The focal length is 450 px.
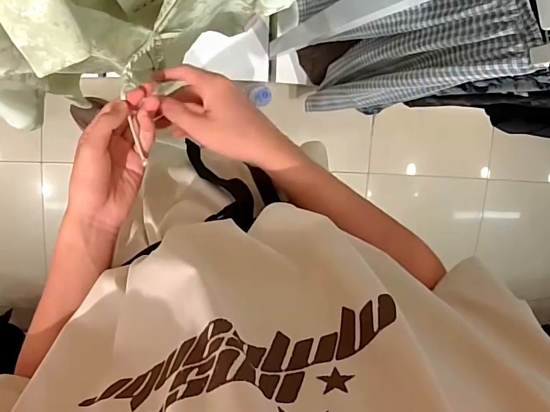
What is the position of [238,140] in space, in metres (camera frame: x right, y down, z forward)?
(-0.036, -0.065, 0.440)

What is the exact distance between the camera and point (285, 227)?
394mm

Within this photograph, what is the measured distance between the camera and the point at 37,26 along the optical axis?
288 millimetres

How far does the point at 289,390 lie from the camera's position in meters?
0.268

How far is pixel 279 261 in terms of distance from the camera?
0.369m

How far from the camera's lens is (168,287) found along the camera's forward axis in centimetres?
33.9

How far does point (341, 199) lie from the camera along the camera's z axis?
1.490 ft

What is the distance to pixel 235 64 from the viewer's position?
4.377ft

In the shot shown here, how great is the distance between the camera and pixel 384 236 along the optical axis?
46.0 cm

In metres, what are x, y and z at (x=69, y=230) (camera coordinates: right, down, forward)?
(-0.208, 0.027, 0.421)

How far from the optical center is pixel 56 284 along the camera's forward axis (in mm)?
423
